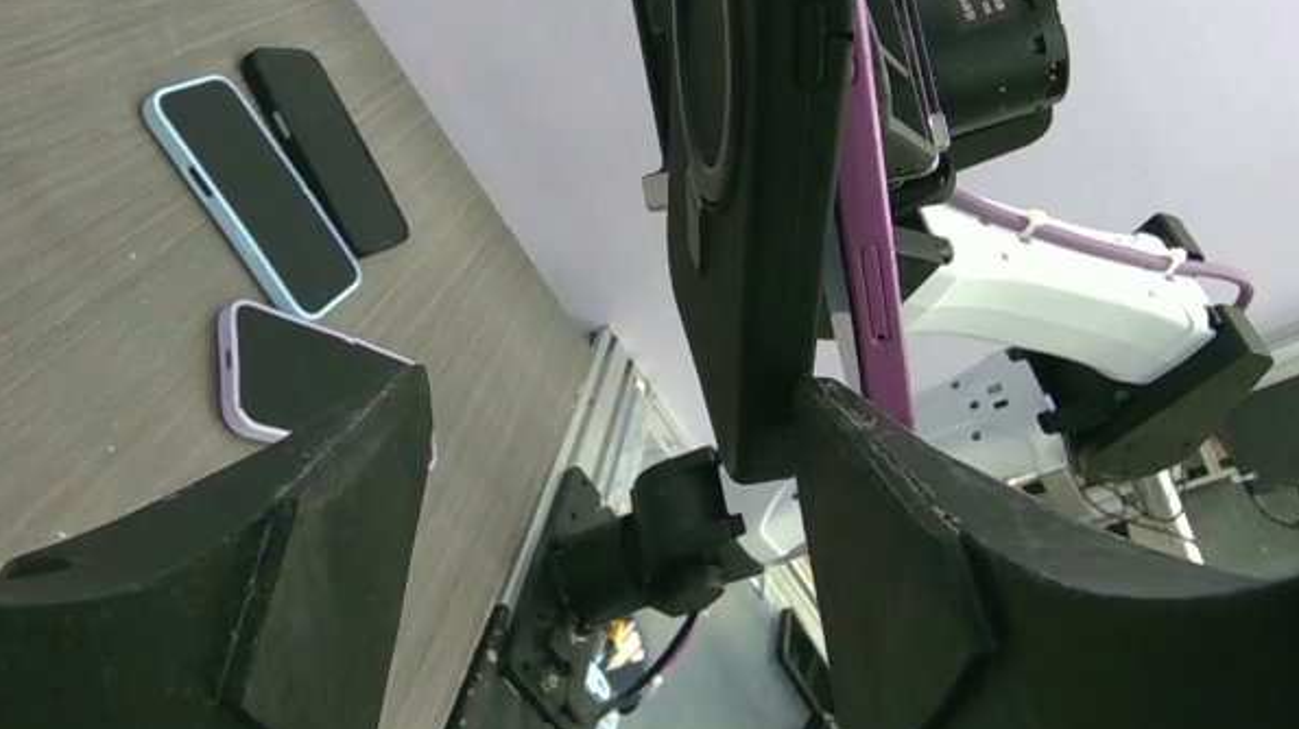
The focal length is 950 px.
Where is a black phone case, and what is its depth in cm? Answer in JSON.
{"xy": [287, 77], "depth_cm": 62.1}
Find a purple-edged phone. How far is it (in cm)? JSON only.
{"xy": [293, 365], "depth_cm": 51.1}
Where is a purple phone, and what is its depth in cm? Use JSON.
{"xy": [865, 225], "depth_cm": 13.6}
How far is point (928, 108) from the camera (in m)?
0.241
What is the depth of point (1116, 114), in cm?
75.9
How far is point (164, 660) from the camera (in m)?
0.064
